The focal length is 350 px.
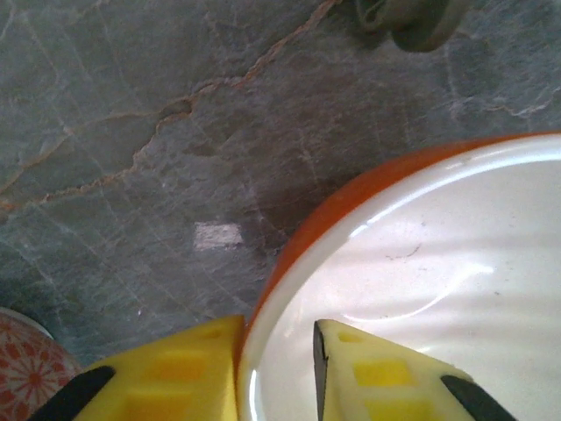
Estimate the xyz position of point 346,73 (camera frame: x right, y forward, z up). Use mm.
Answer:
(21, 103, 41)

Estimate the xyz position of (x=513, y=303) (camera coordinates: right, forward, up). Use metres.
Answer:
(0.086, 0.124, -0.033)

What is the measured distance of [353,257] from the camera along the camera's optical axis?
12.0 centimetres

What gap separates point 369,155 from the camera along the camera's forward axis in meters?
0.12

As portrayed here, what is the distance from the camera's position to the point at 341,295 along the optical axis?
4.90 inches

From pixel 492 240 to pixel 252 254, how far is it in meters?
0.08

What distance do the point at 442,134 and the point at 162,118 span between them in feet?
0.29

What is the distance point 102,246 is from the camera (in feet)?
0.39

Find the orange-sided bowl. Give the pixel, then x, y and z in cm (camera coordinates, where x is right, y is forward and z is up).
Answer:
(438, 264), at (5.9, 12.4, -1.9)

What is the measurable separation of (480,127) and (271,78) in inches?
2.85

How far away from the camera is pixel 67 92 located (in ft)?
0.32

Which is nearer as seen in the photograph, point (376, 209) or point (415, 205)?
point (376, 209)

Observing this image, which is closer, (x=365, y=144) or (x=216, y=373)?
(x=216, y=373)

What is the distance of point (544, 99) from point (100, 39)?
5.45 inches

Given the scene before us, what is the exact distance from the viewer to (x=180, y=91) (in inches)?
3.92

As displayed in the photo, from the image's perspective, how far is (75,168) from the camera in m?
0.11

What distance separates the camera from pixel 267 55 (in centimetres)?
9.8
